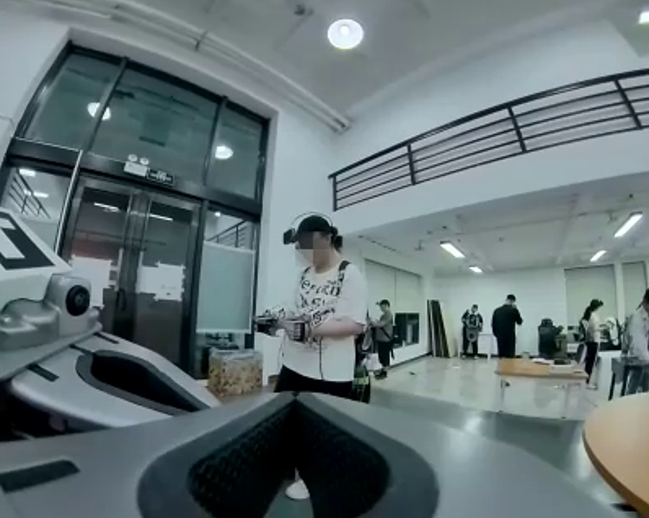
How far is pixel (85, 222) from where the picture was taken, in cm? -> Approximately 207.9 cm
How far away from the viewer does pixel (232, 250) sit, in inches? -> Approximately 138.8 in
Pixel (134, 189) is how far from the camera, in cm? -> Approximately 252.5 cm
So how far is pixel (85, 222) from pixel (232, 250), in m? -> Approximately 2.011 m
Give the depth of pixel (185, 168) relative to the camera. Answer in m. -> Approximately 3.216 m
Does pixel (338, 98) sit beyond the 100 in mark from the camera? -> Yes
